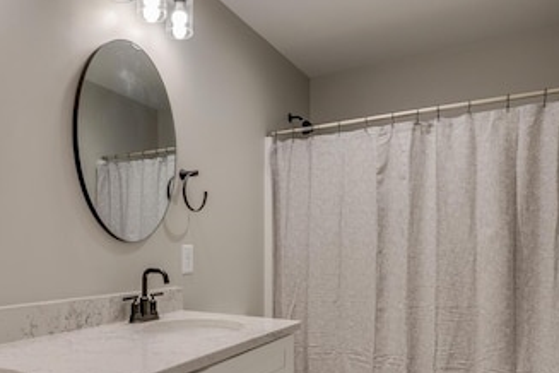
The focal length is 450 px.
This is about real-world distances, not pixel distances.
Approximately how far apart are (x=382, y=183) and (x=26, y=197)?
185cm

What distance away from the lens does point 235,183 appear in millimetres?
2487

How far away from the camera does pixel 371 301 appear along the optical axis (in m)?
2.48

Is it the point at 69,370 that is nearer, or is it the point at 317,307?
the point at 69,370

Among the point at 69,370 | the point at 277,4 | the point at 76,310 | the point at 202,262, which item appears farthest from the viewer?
the point at 277,4

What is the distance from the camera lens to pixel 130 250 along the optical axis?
5.53 feet

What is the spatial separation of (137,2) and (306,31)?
126cm

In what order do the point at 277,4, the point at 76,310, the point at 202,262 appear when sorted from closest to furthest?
the point at 76,310 → the point at 202,262 → the point at 277,4

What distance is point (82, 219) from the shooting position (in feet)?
4.84

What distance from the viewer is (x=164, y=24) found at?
2.01 metres

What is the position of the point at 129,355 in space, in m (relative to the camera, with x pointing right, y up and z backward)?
(-0.38, -0.43, -1.06)

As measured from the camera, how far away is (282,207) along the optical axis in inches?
109

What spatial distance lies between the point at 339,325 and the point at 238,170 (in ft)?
3.35

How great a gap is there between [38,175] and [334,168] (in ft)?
5.62

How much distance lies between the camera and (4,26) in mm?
1278

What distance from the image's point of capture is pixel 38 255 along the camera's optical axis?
4.22 ft

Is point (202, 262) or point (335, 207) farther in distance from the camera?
point (335, 207)

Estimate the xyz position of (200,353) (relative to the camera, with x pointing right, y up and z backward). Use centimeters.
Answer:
(-20, -43, -111)

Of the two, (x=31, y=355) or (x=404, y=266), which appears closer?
(x=31, y=355)

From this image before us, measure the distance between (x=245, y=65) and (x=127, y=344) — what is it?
1865 millimetres

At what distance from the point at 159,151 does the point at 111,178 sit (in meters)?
0.33

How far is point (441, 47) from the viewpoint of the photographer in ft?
10.6

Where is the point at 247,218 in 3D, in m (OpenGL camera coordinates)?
(-0.20, -0.19, -2.59)
